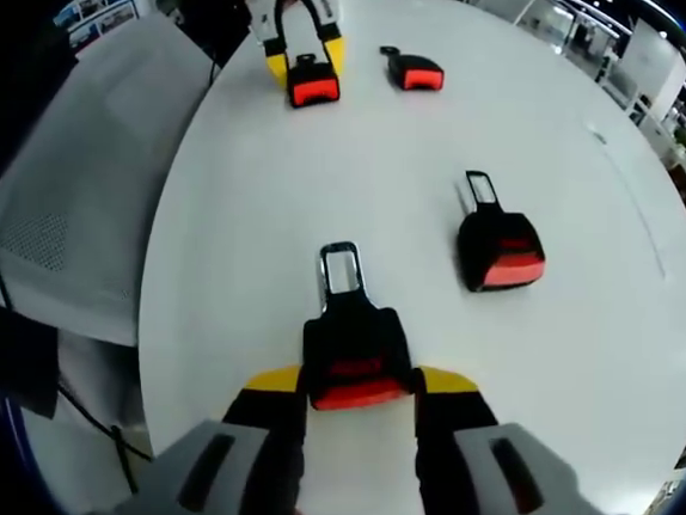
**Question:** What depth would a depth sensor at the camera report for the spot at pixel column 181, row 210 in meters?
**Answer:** 0.175 meters

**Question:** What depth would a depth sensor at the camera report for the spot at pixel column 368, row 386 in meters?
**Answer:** 0.096 meters

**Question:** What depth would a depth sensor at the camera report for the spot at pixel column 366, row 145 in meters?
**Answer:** 0.188 meters

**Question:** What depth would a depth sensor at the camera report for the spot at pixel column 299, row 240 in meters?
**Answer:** 0.156 meters

